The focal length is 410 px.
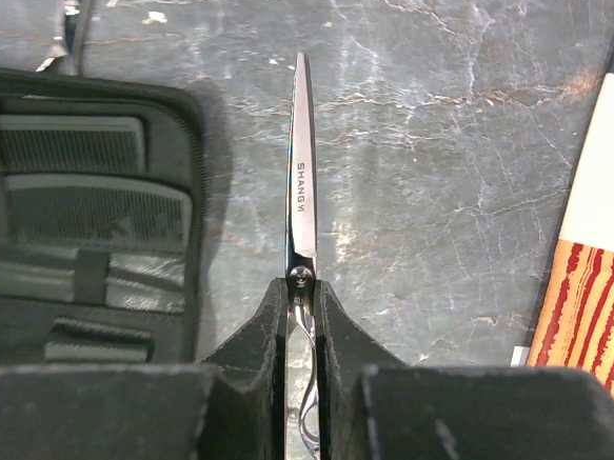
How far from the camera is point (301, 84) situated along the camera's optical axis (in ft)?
0.423

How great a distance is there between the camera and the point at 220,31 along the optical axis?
21.6cm

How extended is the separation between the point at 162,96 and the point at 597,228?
24.5cm

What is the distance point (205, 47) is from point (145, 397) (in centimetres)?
21.8

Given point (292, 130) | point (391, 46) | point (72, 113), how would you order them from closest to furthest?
point (292, 130)
point (72, 113)
point (391, 46)

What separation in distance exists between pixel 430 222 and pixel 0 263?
238mm

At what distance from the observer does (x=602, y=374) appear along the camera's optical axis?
24.3 centimetres

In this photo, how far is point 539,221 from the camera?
23.5 cm

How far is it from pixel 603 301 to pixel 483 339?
7.1cm

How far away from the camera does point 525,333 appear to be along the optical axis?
0.805 ft

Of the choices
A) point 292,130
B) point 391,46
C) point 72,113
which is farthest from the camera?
point 391,46

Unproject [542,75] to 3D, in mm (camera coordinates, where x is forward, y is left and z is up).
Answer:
(222, -128, 84)

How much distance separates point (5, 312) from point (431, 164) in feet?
0.815

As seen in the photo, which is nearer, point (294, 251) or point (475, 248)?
point (294, 251)

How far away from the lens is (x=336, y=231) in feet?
0.765

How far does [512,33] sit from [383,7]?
0.231 feet

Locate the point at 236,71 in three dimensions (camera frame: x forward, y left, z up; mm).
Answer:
(219, 37, 84)

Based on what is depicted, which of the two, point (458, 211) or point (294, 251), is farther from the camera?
point (458, 211)

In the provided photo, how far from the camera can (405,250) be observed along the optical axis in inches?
9.28

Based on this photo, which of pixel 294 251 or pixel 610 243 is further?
pixel 610 243

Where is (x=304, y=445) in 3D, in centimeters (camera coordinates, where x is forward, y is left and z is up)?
(25.3, 0.1, -13.4)

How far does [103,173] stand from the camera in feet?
0.695

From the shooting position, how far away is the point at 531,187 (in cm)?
23.1
